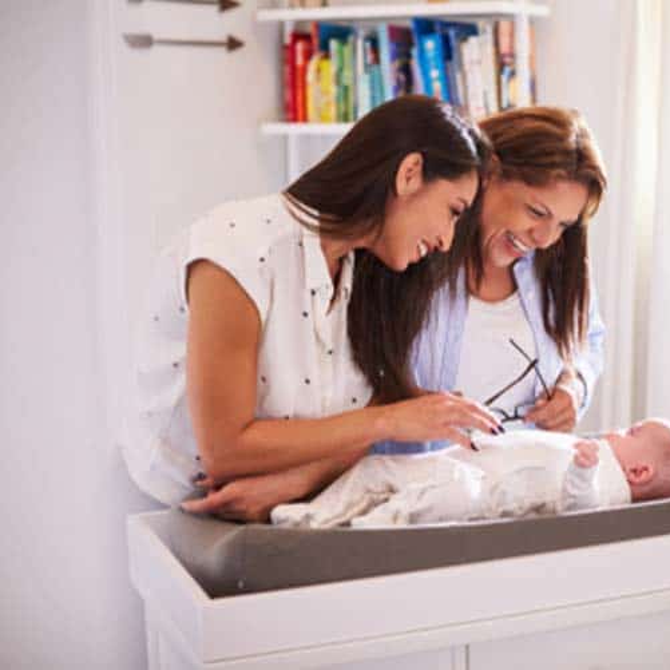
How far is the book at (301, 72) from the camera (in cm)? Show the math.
Edge pixels: (303, 32), (302, 122)
True span ~ 24.7 cm
Apparent span = sqrt((303 - 302)**2 + (122 - 32)**2) = 90 px
Focal length ~ 1200 px
Depth = focal length * true span / apparent span = 1200 * 24.7 / 90 = 329.3 cm
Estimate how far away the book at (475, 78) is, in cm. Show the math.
Edge pixels: (470, 36), (477, 120)
True span ~ 22.0 cm
Apparent span = sqrt((477 - 470)**2 + (120 - 36)**2) = 84 px
Depth = focal length * true span / apparent span = 1200 * 22.0 / 84 = 314.3 cm
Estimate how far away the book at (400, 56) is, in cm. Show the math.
Edge pixels: (399, 26), (402, 94)
True span ~ 18.3 cm
Apparent span = sqrt((402 - 399)**2 + (94 - 26)**2) = 68 px
Depth = focal length * true span / apparent span = 1200 * 18.3 / 68 = 322.9 cm
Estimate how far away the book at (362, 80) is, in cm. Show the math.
Edge pixels: (359, 31), (363, 115)
True span ~ 22.8 cm
Apparent span = sqrt((363 - 359)**2 + (115 - 31)**2) = 84 px
Depth = focal length * true span / apparent span = 1200 * 22.8 / 84 = 325.7 cm
